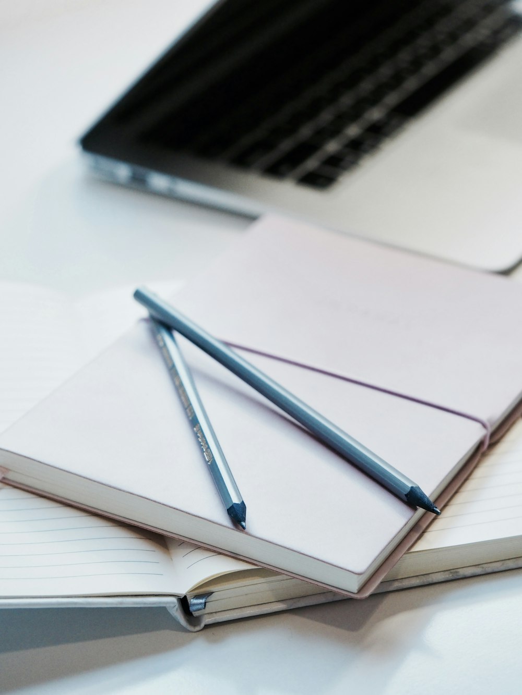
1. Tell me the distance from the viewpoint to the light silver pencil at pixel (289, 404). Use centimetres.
The range from the camera to the light silver pencil at pixel (289, 404) is 54.1 cm.
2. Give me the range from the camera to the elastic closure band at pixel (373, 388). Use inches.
From the lens, the elastic closure band at pixel (373, 388) is about 22.2 in away.
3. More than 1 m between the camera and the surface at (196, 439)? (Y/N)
N.
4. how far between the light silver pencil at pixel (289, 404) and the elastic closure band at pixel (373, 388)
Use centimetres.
The segment joining the light silver pencil at pixel (289, 404) and the elastic closure band at pixel (373, 388) has a length of 4.4 cm.
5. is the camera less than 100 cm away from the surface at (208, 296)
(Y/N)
Y.
